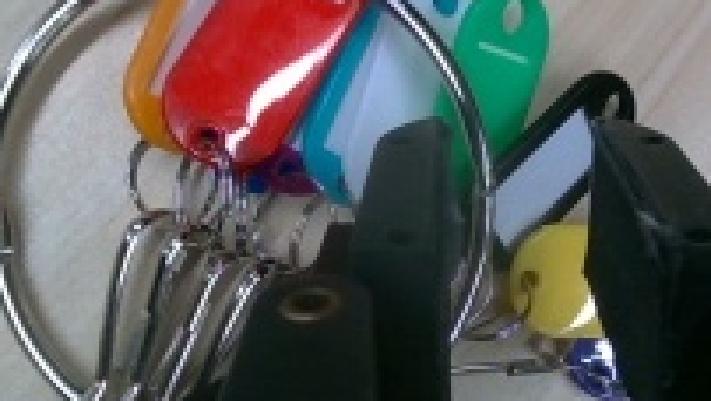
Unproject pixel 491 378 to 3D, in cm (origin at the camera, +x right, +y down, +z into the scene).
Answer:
(2.7, 3.4, 14.9)

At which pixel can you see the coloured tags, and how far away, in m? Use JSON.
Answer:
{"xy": [269, 47], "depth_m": 0.127}

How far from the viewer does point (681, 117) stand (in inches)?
6.06

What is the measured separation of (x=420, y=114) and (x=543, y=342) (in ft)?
0.169

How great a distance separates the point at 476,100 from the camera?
0.135 metres

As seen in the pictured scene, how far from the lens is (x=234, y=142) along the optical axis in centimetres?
12.8

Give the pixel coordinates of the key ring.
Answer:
(22,47)

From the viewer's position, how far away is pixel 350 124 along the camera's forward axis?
132 millimetres

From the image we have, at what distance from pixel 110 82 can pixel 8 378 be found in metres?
0.052

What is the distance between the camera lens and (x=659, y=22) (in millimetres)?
153

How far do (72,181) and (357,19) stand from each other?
57mm

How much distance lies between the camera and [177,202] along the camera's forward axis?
140mm

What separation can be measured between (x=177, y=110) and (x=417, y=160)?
0.166ft

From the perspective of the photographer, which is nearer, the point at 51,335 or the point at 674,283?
the point at 674,283

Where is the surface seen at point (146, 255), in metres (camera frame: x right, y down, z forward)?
(-0.036, 0.009, 0.140)

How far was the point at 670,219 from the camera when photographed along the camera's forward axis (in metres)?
0.075

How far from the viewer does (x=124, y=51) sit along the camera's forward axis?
5.45 inches

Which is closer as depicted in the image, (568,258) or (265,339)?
(265,339)
